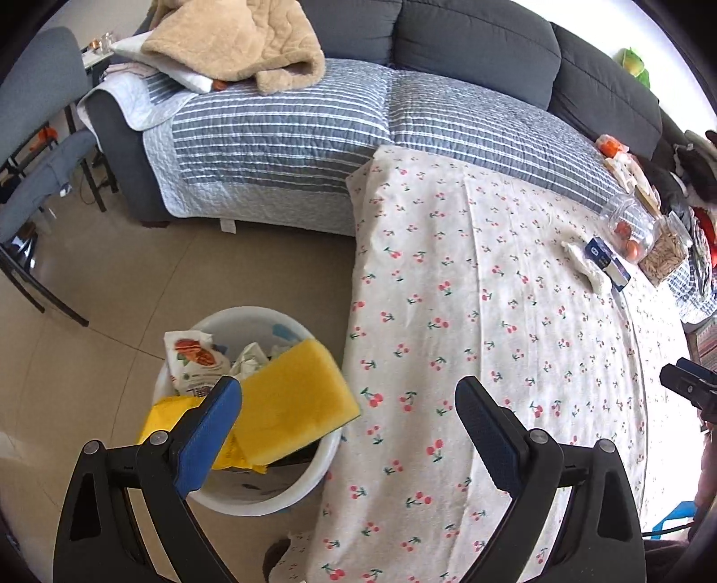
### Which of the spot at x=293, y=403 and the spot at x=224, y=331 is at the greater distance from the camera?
spot at x=224, y=331

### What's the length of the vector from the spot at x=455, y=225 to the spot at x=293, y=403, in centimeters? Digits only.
26.7

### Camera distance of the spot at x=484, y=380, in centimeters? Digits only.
21.3

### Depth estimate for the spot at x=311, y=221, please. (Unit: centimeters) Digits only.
58.3

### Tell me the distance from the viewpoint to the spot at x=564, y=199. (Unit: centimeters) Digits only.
36.8

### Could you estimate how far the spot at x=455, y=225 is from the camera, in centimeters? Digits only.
30.7

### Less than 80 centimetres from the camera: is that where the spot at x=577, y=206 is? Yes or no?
yes

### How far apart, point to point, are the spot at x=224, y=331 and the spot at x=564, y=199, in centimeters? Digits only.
57.7

